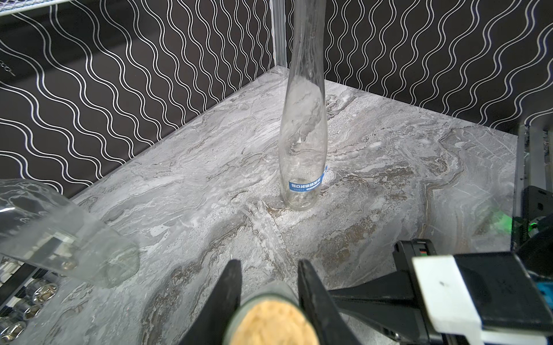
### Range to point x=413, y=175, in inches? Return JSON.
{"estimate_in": 15.7}

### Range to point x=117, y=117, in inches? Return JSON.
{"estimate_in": 18.6}

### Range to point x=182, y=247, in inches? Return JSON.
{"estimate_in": 13.5}

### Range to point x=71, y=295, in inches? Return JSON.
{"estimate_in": 12.2}

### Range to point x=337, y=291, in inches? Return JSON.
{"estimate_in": 7.3}

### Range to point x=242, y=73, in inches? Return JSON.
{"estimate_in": 28.1}

